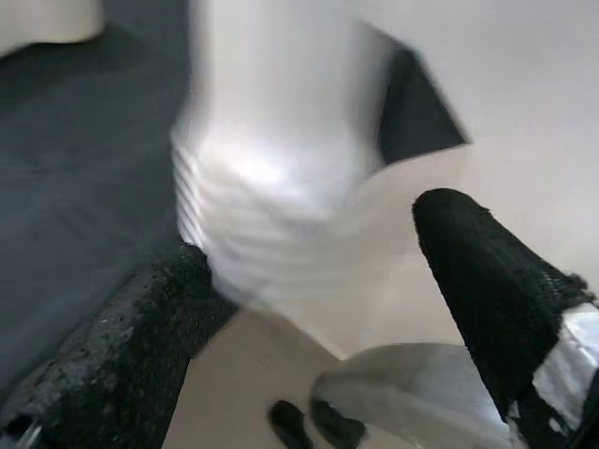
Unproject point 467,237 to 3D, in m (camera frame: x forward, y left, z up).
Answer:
(0.079, -0.034, -0.002)

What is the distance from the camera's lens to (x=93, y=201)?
0.165 meters

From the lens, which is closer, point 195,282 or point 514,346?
point 514,346

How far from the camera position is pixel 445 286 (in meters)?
0.088

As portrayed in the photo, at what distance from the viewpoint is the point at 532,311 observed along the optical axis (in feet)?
0.201

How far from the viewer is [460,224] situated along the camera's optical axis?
0.083 meters

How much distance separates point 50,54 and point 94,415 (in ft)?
0.791

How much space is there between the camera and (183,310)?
8.2 cm

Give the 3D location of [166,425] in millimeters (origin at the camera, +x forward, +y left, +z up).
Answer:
(75, 27, -39)

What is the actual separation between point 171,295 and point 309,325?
752mm

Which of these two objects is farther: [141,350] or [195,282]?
[195,282]

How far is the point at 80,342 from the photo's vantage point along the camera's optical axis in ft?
0.201

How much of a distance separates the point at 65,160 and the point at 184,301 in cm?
13.5

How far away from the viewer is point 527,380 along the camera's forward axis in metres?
0.063

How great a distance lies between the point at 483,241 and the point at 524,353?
0.86 inches

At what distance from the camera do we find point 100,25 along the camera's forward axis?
24.7 centimetres

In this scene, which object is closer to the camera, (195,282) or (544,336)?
(544,336)

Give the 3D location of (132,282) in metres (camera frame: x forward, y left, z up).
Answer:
(0.076, 0.034, -0.011)

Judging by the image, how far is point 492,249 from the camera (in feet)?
0.238

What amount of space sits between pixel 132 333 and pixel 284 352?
81.7cm
